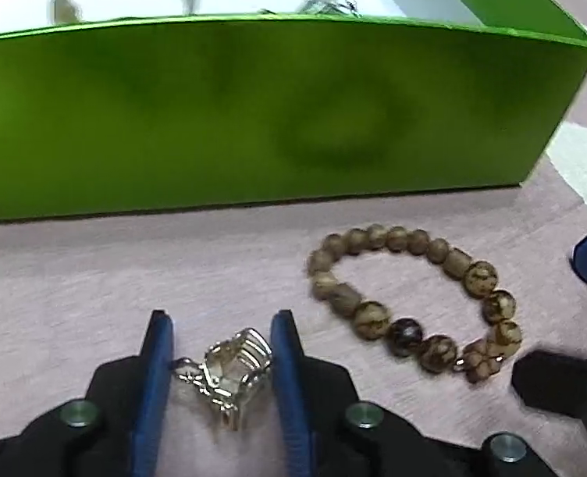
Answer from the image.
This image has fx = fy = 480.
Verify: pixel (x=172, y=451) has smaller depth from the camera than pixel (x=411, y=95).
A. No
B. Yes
B. Yes
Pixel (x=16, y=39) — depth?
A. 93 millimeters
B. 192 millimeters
A. 93 millimeters
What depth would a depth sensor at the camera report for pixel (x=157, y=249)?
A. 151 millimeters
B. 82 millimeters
A. 151 millimeters
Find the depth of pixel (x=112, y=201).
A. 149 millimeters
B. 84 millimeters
A. 149 millimeters
